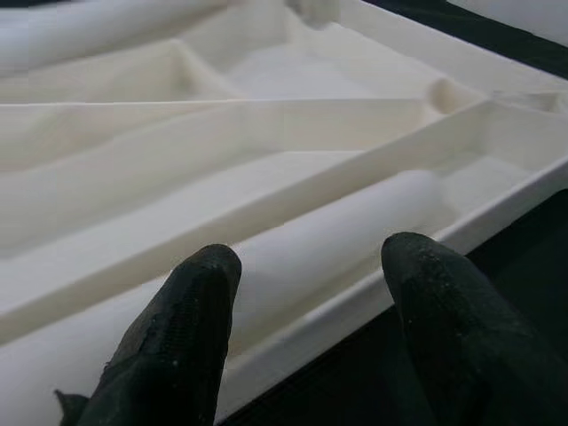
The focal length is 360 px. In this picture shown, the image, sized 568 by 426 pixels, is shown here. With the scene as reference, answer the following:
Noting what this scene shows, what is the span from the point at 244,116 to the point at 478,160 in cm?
13.7

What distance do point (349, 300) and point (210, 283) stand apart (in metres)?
0.051

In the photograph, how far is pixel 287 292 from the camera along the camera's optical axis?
0.396ft

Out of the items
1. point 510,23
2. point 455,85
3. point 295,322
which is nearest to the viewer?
point 295,322

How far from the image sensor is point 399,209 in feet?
0.493

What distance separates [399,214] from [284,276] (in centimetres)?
5.9

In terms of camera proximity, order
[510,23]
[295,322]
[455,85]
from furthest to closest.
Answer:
[510,23], [455,85], [295,322]

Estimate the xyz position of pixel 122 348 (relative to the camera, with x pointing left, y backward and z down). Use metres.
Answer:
(0.029, -0.063, 0.023)

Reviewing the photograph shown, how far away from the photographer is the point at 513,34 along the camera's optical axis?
0.338 m

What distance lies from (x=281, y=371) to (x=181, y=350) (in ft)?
0.226

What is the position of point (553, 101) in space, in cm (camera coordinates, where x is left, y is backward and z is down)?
(-14.5, -19.6, -6.3)

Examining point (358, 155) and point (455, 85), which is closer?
point (358, 155)

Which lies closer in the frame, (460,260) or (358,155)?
(460,260)

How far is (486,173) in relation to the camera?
0.657 feet

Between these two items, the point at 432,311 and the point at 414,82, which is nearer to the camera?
the point at 432,311

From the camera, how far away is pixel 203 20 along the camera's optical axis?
27.6cm

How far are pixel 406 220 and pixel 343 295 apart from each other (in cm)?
5.5

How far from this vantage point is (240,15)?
11.40 inches

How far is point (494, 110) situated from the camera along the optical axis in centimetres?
19.8

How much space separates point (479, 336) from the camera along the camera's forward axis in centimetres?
5.7

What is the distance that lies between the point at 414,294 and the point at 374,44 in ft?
0.760

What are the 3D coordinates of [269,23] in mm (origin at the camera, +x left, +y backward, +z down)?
(15, -302, -162)

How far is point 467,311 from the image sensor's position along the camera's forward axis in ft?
0.203
